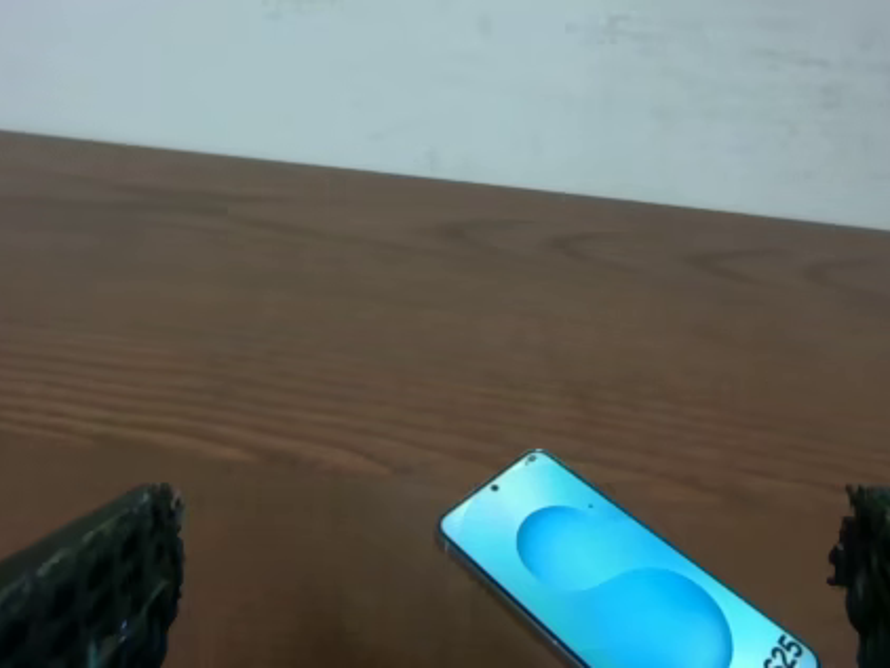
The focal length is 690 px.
what in-plane offset gets the end effector aligned with the phone near [627, 605] in the wrist cam view
Answer in a sentence. Answer: The move is 48mm right and 153mm down.
From the tips of the fingers, how far forward along the approach axis is the phone near [627, 605]? Answer in a sentence. Answer: It's 112mm.
